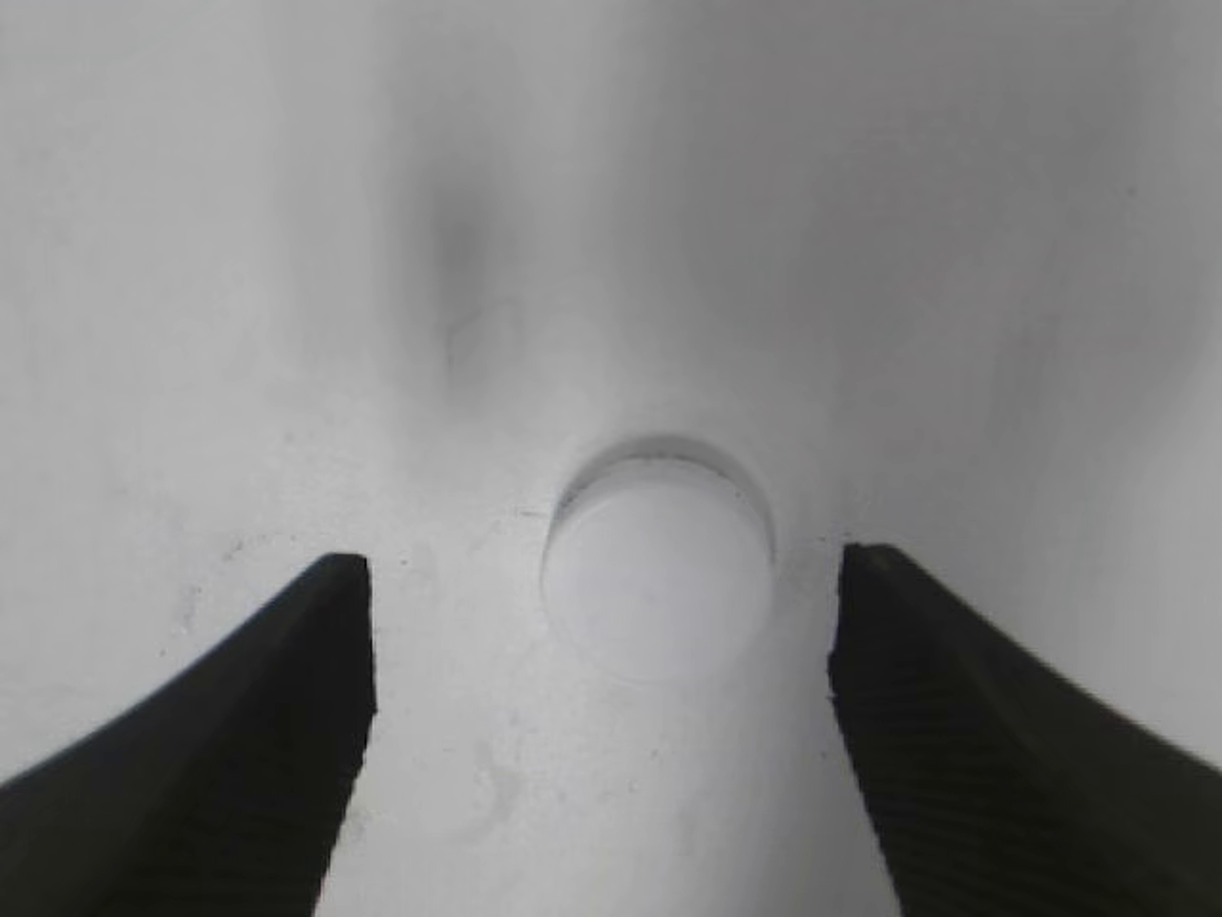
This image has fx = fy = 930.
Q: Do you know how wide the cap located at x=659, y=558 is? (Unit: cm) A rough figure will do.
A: around 4 cm
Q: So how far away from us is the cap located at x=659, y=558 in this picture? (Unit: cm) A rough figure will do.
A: around 16 cm
